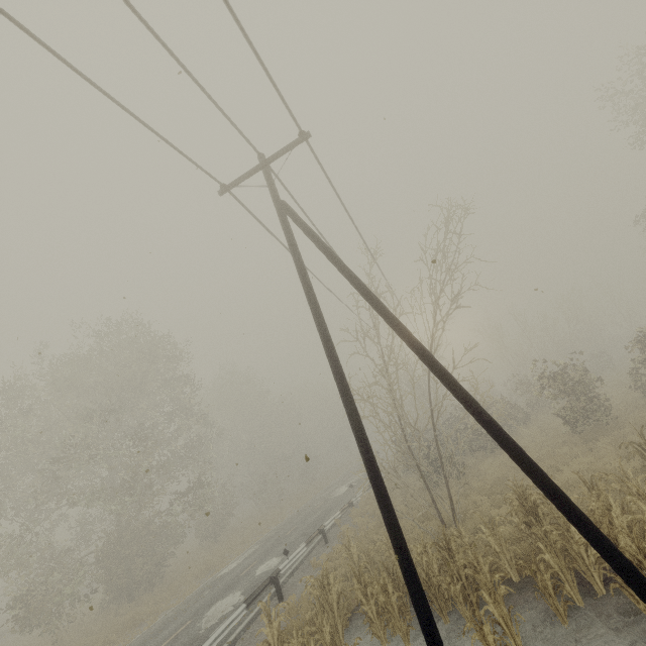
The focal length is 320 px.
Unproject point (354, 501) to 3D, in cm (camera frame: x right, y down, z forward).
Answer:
(225, 1261, 2286)

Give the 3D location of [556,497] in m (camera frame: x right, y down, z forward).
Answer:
(3.74, 2.79, 5.18)

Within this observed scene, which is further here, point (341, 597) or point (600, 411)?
point (600, 411)

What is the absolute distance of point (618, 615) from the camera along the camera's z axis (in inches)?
245

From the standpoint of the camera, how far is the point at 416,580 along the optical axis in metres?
5.73

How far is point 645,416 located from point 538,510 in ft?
38.4

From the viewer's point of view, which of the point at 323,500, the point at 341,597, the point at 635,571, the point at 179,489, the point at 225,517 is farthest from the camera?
the point at 179,489

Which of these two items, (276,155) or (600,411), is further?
(600,411)

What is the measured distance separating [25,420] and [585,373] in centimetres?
3103

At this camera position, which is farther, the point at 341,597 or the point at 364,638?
the point at 341,597

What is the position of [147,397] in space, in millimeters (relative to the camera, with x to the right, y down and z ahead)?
(-14055, 5954, 25922)

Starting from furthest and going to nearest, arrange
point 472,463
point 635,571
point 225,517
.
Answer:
point 225,517, point 472,463, point 635,571

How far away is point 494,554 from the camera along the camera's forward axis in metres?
9.05

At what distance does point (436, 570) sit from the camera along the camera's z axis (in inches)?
336

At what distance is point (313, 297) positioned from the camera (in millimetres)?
7496

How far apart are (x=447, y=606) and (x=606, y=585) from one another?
340cm

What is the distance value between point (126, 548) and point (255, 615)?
1501 cm

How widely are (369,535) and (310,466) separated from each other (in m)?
33.6
